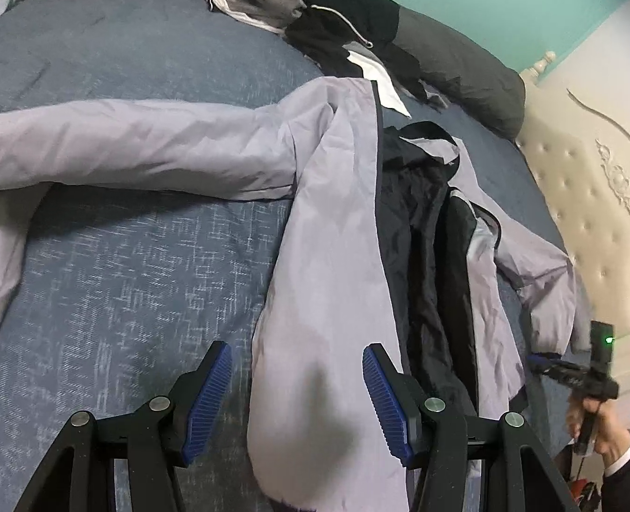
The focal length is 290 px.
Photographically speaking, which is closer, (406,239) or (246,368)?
(246,368)

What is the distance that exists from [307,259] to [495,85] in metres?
1.132

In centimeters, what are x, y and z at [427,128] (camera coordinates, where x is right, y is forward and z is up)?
(22.5, 49.9, 25.3)

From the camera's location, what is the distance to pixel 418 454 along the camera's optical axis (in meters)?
0.060

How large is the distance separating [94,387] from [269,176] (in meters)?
0.229

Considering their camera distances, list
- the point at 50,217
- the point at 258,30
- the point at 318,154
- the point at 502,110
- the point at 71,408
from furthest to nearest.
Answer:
1. the point at 502,110
2. the point at 258,30
3. the point at 318,154
4. the point at 50,217
5. the point at 71,408

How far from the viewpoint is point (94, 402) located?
0.135 m

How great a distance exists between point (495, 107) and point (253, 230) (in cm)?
111.9

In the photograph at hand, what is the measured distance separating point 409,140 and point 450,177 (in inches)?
4.37

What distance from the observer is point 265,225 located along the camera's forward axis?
10.69 inches

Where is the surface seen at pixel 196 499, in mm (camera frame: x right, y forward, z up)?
(-81, 136, -172)

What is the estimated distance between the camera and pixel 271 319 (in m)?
0.204

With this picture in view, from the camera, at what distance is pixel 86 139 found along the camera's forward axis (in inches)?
4.84

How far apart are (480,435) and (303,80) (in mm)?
515

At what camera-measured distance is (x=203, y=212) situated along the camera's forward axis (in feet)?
0.787

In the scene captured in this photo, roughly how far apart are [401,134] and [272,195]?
34.9cm

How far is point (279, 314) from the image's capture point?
0.668ft

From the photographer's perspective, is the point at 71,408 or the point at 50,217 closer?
the point at 71,408

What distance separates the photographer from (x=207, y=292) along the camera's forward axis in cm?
21.8

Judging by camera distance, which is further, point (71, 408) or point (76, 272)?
point (76, 272)

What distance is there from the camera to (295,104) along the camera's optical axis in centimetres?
30.5

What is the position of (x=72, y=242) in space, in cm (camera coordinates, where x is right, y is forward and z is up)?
(-19.1, 16.8, 1.4)

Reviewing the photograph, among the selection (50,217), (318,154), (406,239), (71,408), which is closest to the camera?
(71,408)
